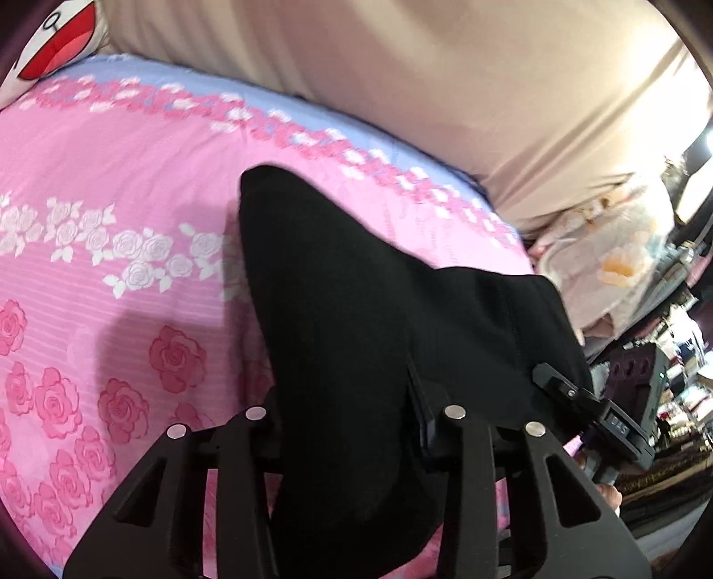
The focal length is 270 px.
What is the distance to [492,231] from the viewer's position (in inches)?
23.29

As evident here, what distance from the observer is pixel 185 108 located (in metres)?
0.258

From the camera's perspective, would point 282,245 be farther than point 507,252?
No

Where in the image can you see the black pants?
(357,312)

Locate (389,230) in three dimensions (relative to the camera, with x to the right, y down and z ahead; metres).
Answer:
(0.043, -0.074, 0.331)

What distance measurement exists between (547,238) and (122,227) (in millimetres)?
893

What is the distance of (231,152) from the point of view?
0.257m

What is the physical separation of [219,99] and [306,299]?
0.404 metres

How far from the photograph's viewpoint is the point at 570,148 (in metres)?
0.440

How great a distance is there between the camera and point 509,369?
15.6cm

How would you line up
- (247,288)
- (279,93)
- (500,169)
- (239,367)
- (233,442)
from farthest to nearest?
(500,169) > (279,93) > (247,288) > (239,367) > (233,442)

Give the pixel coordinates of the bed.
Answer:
(112, 276)

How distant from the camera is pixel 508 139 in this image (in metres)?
0.456

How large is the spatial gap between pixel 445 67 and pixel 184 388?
52.0 centimetres

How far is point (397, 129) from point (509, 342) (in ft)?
1.562

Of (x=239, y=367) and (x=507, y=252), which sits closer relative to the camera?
(x=239, y=367)

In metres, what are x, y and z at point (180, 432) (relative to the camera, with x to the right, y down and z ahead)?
(-0.053, 0.043, 0.063)

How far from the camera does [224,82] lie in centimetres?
34.4

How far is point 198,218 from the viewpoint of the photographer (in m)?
0.192
